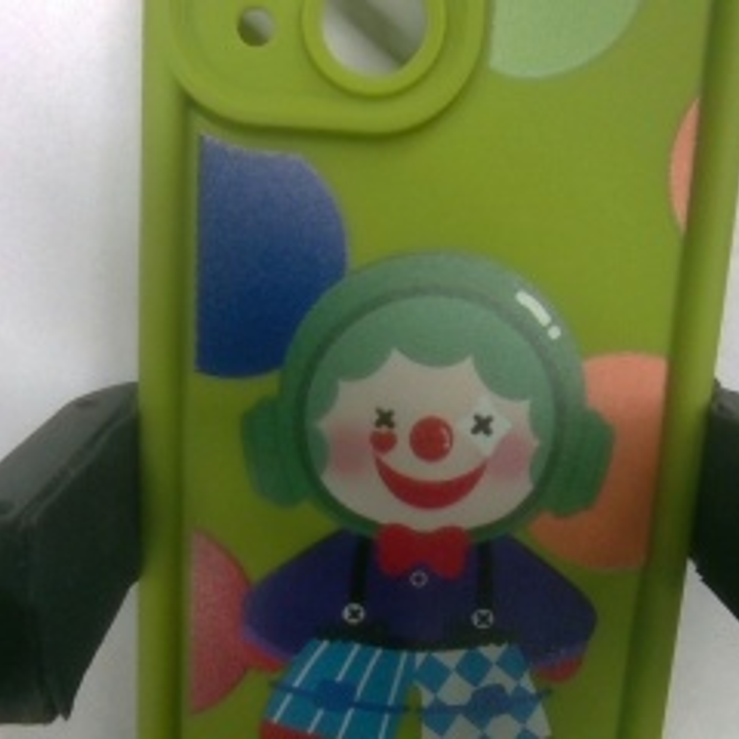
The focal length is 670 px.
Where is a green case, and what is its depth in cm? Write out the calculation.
Pixel: (438, 238)
Opposite edges: (140, 369), (712, 369)
Size in pixels = 712 - 140 = 572 px
Physical size ~ 6.9 cm
Distance from the camera = focal length * physical size / size in pixels = 670 * 6.9 / 572 = 8.1 cm
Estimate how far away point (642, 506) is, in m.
0.083
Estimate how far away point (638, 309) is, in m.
0.080
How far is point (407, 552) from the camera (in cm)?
8.4
